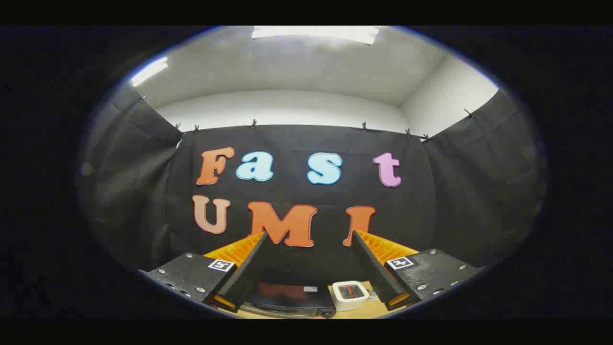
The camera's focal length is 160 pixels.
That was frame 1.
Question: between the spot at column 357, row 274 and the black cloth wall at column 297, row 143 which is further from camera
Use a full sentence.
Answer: In terms of distance to the camera, between the spot at column 357, row 274 and the black cloth wall at column 297, row 143 the larger belongs to the black cloth wall at column 297, row 143.

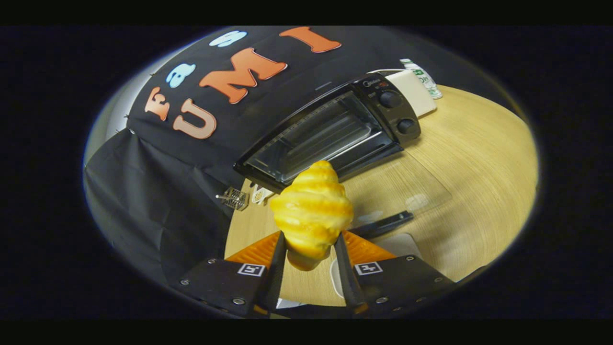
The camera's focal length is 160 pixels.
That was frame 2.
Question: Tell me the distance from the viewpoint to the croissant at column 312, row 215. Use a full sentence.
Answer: The croissant at column 312, row 215 appears at a camera distance of 12.2 cm.

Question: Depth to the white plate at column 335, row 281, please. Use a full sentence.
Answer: The distance between the lens and the white plate at column 335, row 281 is 22.0 cm.

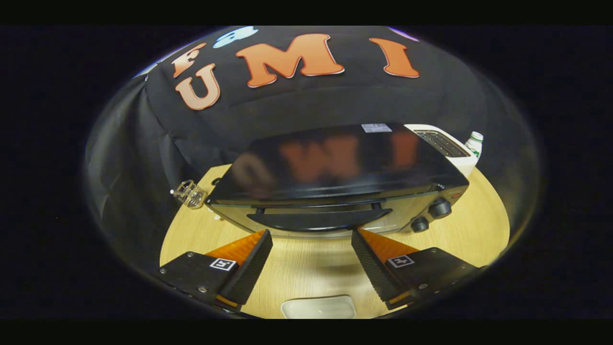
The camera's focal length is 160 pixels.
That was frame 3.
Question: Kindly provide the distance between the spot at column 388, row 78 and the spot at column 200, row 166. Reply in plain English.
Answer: Straight-line distance, the spot at column 388, row 78 to the spot at column 200, row 166: 132.5 cm.

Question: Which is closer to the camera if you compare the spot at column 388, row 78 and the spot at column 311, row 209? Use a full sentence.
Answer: In the depth comparison of the spot at column 388, row 78 and the spot at column 311, row 209, the closer one is the spot at column 311, row 209.

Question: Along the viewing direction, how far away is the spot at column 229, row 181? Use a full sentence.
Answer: From where the picture was taken, the spot at column 229, row 181 is about 23.9 cm away.

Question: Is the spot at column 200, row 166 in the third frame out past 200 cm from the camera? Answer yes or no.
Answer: No

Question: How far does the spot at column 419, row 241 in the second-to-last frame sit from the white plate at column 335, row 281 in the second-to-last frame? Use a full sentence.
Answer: The real-world distance between the white plate at column 335, row 281 in the second-to-last frame and the spot at column 419, row 241 in the second-to-last frame is approximately 16.3 cm.

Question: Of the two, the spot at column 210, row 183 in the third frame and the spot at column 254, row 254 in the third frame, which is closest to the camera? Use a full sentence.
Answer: Between the spot at column 210, row 183 in the third frame and the spot at column 254, row 254 in the third frame, the one that comes first in depth is the spot at column 254, row 254 in the third frame.

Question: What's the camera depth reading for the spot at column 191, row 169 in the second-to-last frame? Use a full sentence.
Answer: The picture puts the spot at column 191, row 169 in the second-to-last frame at a depth of 101.1 cm.

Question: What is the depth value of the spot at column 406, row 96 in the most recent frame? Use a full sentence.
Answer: The spot at column 406, row 96 in the most recent frame appears at a camera distance of 53.3 cm.

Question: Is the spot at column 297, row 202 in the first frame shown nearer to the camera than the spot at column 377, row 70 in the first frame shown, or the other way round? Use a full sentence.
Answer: Of the spot at column 377, row 70 in the first frame shown and the spot at column 297, row 202 in the first frame shown, the one in front from the camera's view is the spot at column 297, row 202 in the first frame shown.

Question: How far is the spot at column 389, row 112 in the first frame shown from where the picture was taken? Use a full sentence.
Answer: The distance between the camera and the spot at column 389, row 112 in the first frame shown comes out to 266.3 cm.

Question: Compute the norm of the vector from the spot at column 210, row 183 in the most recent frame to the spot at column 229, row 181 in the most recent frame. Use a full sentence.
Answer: distance from the spot at column 210, row 183 in the most recent frame to the spot at column 229, row 181 in the most recent frame is roughly 58.1 cm

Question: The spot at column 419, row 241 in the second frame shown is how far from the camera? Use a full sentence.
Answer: In camera coordinates, the spot at column 419, row 241 in the second frame shown has a depth of 17.5 cm.

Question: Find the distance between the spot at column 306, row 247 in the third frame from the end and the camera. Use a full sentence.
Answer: The camera sees the spot at column 306, row 247 in the third frame from the end at a depth of 86.6 cm.

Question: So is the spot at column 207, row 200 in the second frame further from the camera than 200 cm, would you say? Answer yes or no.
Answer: No

